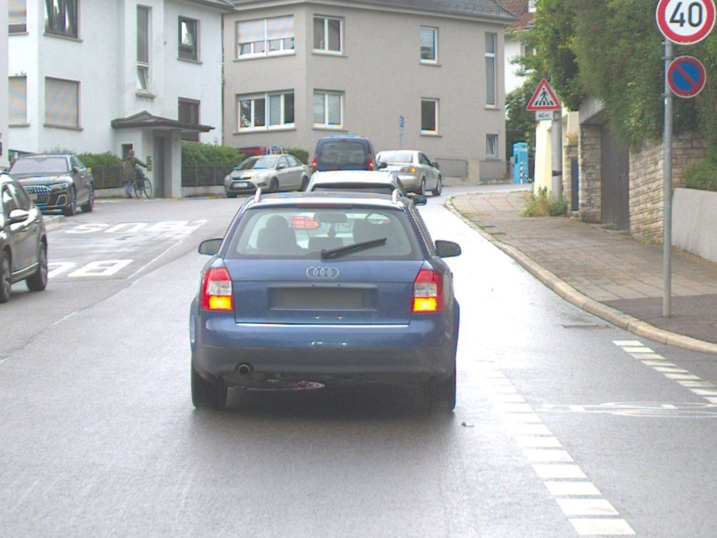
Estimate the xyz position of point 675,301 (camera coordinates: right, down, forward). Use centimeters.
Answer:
(349, 36, 2642)

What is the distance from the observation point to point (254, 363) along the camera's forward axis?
1446 cm

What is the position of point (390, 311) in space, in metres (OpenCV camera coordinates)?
(0.19, 0.25, 14.43)

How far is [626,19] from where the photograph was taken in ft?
138

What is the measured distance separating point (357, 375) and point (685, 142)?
24.5m

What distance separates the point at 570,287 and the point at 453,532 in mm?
19881

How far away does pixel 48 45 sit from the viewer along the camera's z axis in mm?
79326

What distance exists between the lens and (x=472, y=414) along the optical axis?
50.0 feet

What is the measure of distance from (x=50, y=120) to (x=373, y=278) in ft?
216

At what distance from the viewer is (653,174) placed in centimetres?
4222

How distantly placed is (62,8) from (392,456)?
6716 cm

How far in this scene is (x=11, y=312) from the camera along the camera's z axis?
26660 mm

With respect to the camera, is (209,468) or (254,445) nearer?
(209,468)

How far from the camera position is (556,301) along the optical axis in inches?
1116

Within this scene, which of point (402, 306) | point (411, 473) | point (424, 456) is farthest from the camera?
point (402, 306)

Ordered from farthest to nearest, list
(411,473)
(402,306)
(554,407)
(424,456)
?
1. (554,407)
2. (402,306)
3. (424,456)
4. (411,473)

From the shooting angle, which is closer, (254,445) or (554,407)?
(254,445)

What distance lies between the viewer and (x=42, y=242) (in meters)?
29.6

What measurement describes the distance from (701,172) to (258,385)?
2443 cm

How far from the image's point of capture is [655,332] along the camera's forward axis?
23588 millimetres

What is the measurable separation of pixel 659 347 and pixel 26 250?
9289 mm

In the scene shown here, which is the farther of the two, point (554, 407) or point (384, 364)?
point (554, 407)

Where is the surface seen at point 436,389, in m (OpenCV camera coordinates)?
(0.48, 0.73, 14.62)
